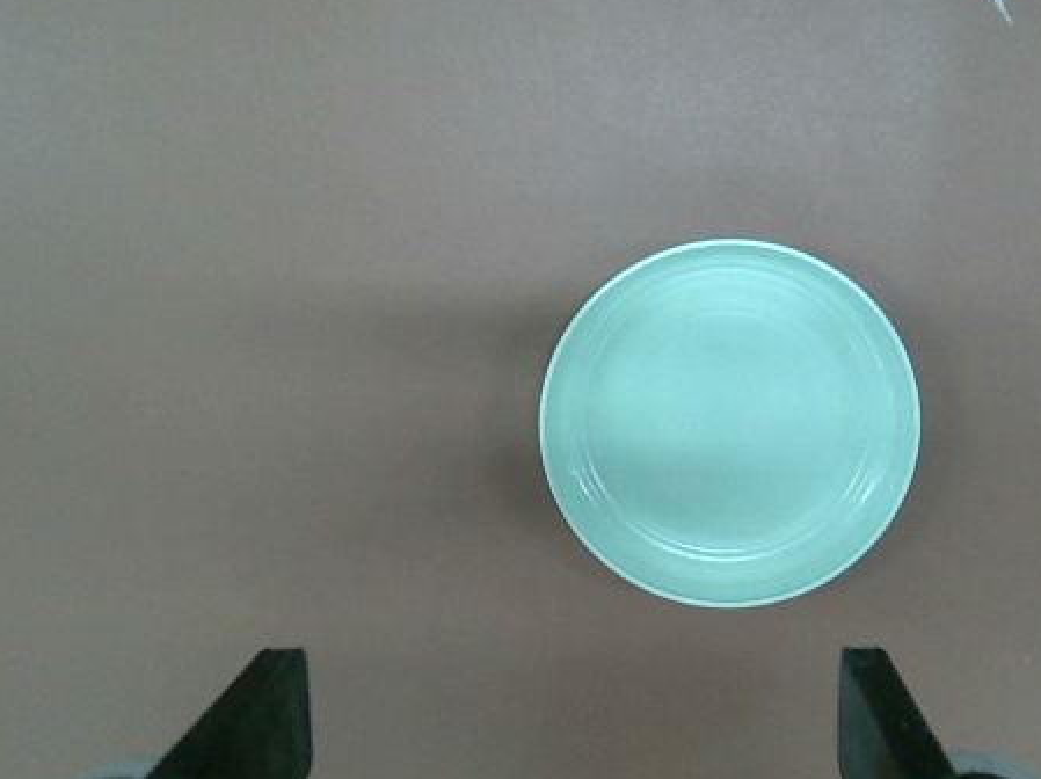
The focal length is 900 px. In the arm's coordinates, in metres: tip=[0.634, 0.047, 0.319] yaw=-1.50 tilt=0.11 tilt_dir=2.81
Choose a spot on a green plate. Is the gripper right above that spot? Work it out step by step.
Green plate: at (731, 420)
Spot straight below the gripper: (638, 334)
Gap right in the picture ≈ 0.049 m
Gap up in the picture ≈ -0.049 m
Picture right, in the arm's axes = (cos(yaw), sin(yaw)) = (cos(-1.50), sin(-1.50)) = (0.071, -0.997)
Picture up, in the arm's axes = (-sin(yaw), cos(yaw)) = (0.997, 0.071)
Move = gap right · picture right + gap up · picture up = 0.049 · (0.071, -0.997) + (-0.049) · (0.997, 0.071) = (-0.045, -0.052) m
Target = tip + move = (0.634, 0.047) + (-0.045, -0.052) = (0.589, -0.005) m
Distance to move = √((-0.045)² + (-0.052)²) = 0.069 m
Lined up (within 0.02 m)? 0.069 ≥ 0.02, so no
